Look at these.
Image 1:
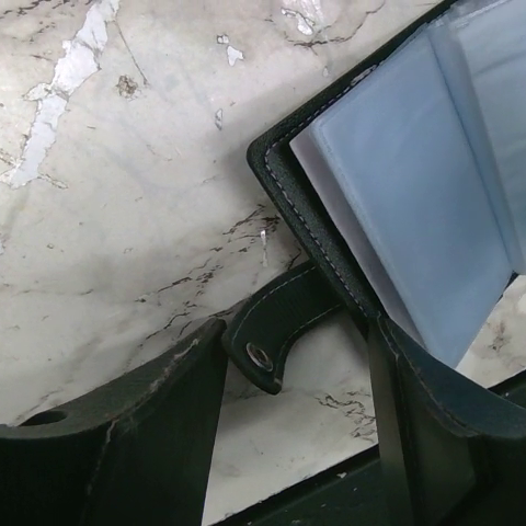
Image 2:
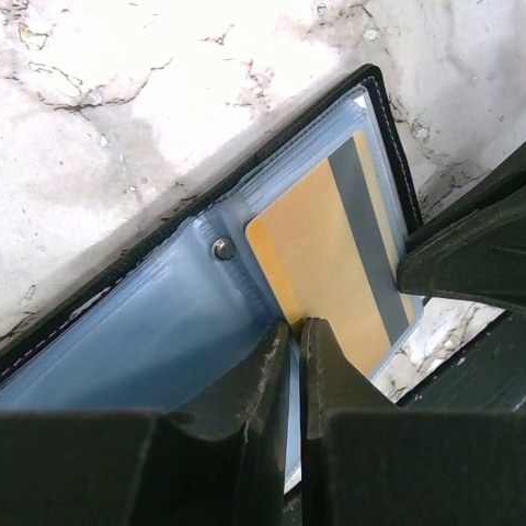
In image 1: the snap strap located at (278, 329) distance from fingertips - 0.007 m
